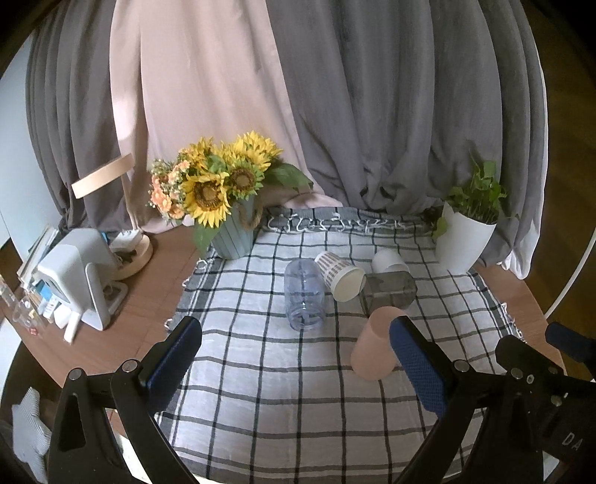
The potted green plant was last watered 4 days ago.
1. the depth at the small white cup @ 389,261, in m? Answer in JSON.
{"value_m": 0.407}
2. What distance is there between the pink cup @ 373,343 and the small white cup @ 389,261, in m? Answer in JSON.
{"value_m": 0.201}
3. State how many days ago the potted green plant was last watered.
The potted green plant was last watered 4 days ago.
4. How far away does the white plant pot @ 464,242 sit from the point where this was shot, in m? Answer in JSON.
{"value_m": 0.396}
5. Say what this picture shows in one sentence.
A robot's gripper jaws are over a table with a checked cloth, holding a group of cups, a vase of sunflowers and a potted plant in front of curtains.
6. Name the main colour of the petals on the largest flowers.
The petals are yellow.
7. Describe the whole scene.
Several cups sit on a black and white checked cloth spread over a wooden table, with a vase of sunflowers and a potted green plant towards the back. Grey and pale pink curtains hang behind the table, and a lamp and a white object stand on the left. Two dark gripper jaws reach in from the bottom of the view.
